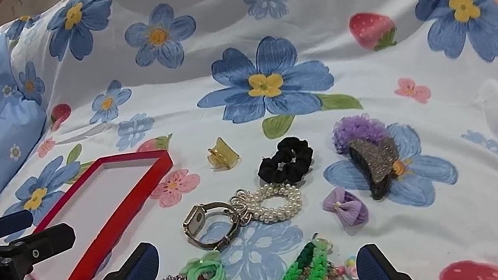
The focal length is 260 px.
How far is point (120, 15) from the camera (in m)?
0.490
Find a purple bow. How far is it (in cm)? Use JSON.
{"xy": [353, 213], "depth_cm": 23.6}
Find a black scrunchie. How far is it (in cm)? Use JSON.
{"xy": [295, 155], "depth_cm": 33.7}
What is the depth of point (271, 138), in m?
0.399
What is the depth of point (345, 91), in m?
0.462
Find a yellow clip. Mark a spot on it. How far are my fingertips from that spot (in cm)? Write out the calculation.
Where the fingertips would meet: pixel (257, 243), depth ≈ 12.9 cm
Yellow clip: pixel (221, 157), depth ≈ 36.2 cm
Ahead = object depth - fingertip depth = 36.2 - 12.9 = 23.3 cm
Right of the fingertips ≈ -5.0 cm
Down from the fingertips ≈ -5.9 cm
Distance = sqrt(ahead^2 + right^2 + down^2) = sqrt(23.3^2 + (-5.0)^2 + (-5.9)^2) = 24.5 cm
